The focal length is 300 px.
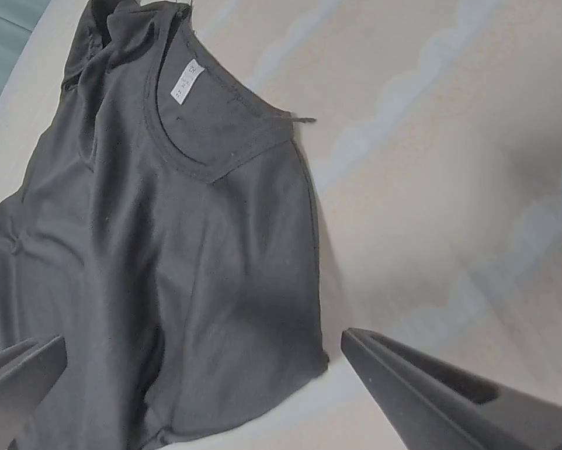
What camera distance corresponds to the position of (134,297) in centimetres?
16.8

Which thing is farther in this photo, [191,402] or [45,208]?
[45,208]

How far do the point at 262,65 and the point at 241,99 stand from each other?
2.4 centimetres

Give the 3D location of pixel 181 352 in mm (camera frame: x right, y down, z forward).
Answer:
(-50, 70, 154)

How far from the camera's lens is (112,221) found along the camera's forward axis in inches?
7.30

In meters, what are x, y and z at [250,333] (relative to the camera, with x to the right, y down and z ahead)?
(-0.012, 0.049, 0.135)

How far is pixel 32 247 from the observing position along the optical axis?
30.1cm

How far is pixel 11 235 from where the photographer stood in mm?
353

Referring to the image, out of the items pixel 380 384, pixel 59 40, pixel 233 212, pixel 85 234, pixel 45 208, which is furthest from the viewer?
pixel 59 40

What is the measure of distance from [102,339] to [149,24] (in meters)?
0.256

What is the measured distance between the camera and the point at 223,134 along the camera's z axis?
17.1 centimetres

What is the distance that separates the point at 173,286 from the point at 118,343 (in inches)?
1.86

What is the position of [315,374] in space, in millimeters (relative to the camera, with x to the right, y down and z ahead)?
(16, 60, 121)

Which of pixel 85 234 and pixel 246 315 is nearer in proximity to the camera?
pixel 246 315

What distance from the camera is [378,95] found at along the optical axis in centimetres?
13.2

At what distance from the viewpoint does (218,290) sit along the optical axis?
0.148 m

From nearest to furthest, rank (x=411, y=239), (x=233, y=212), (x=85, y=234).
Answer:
(x=411, y=239), (x=233, y=212), (x=85, y=234)

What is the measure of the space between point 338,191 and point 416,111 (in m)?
0.048

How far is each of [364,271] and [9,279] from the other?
485mm

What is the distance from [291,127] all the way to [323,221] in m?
0.049

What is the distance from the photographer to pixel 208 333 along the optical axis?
144mm

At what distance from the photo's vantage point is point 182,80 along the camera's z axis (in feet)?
0.650

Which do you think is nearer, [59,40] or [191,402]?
[191,402]
